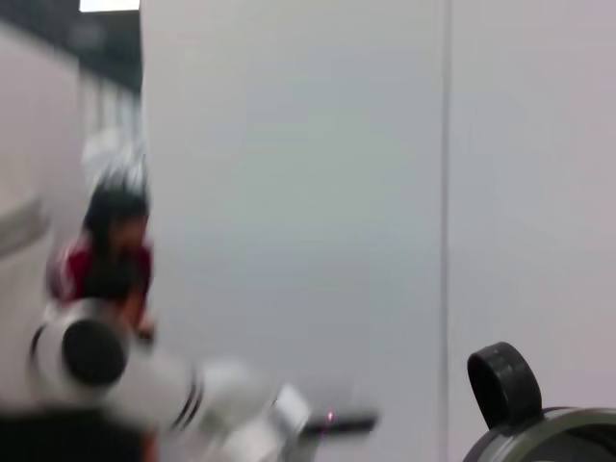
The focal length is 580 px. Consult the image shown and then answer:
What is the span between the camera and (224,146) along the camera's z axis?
26.40 inches

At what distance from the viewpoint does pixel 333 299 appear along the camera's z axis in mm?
689

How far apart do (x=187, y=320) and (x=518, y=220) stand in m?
0.40

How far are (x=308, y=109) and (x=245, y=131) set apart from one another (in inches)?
2.98

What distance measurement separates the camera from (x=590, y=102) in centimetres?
65.4

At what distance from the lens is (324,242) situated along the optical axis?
0.68 meters

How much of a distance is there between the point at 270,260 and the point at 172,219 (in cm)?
12.3

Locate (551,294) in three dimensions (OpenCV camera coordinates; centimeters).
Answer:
(27.6, 7.0, 68.1)

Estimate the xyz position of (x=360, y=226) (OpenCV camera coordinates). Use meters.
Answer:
(0.055, -0.008, 0.679)

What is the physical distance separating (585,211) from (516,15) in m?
0.23

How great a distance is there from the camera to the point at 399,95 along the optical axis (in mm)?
659

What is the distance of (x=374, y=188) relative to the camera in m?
0.67

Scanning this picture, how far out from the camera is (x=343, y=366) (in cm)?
69.5

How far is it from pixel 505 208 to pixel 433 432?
0.28 meters

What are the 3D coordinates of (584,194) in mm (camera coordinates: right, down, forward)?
(307, -44, 667)

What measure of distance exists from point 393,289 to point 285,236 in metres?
0.14

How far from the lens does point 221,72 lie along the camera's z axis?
66.1 cm

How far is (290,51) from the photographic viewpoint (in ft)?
2.15
